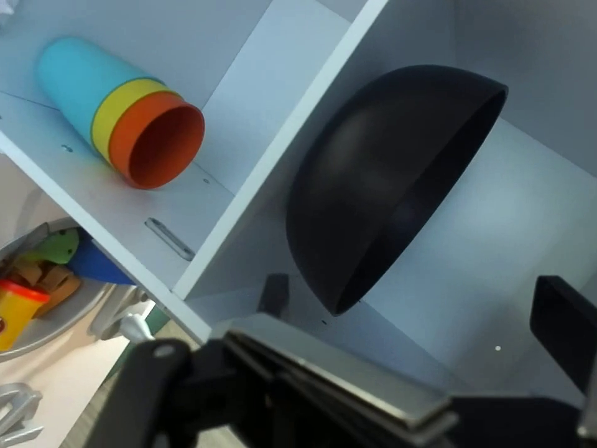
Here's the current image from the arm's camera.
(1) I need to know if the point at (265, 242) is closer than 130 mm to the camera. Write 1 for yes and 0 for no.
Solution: 0
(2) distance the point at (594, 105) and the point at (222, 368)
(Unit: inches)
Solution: about 13 in
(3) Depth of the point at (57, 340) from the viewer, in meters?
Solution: about 0.48 m
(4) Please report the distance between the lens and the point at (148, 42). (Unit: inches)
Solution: about 17 in
